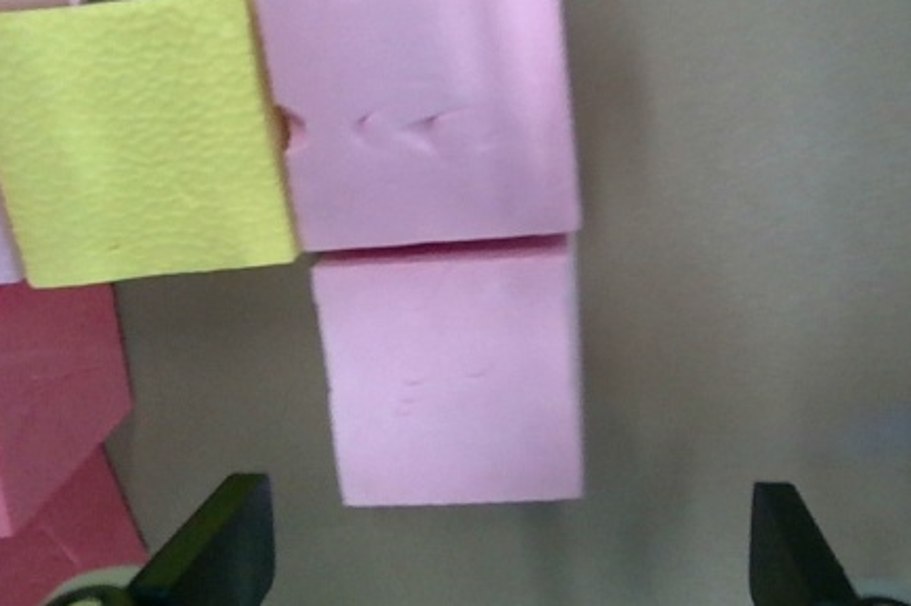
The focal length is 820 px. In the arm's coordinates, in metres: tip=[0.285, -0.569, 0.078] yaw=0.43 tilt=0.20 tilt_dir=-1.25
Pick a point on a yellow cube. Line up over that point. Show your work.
Yellow cube: pixel (131, 135)
Going straight down, the gripper lands at: (523, 449)
Offset right in the image ≈ -0.079 m
Offset up in the image ≈ 0.077 m
Image right, in the arm's axes = (cos(yaw), sin(yaw)) = (cos(0.43), sin(0.43)) = (0.909, 0.417)
Image up, in the arm's axes = (-sin(yaw), cos(yaw)) = (-0.417, 0.909)
Move = offset right × image right + offset up × image up = -0.079 × (0.909, 0.417) + 0.077 × (-0.417, 0.909) = (-0.104, 0.037) m
Target = tip + move = (0.285, -0.569) + (-0.104, 0.037) = (0.181, -0.532) m
Distance to move = √((-0.104)² + 0.037²) = 0.110 m
Lined up already (within 0.02 m)? 0.110 ≥ 0.02, so no
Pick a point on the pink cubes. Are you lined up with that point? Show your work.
Pink cubes: pixel (454, 374)
Going straight down, the gripper lands at: (523, 449)
Offset right in the image ≈ -0.015 m
Offset up in the image ≈ 0.020 m
Image right, in the arm's axes = (cos(yaw), sin(yaw)) = (cos(0.43), sin(0.43)) = (0.909, 0.417)
Image up, in the arm's axes = (-sin(yaw), cos(yaw)) = (-0.417, 0.909)
Move = offset right × image right + offset up × image up = -0.015 × (0.909, 0.417) + 0.020 × (-0.417, 0.909) = (-0.022, 0.012) m
Target = tip + move = (0.285, -0.569) + (-0.022, 0.012) = (0.263, -0.557) m
Distance to move = √((-0.022)² + 0.012²) = 0.025 m
Lined up (within 0.02 m)? 0.025 ≥ 0.02, so no
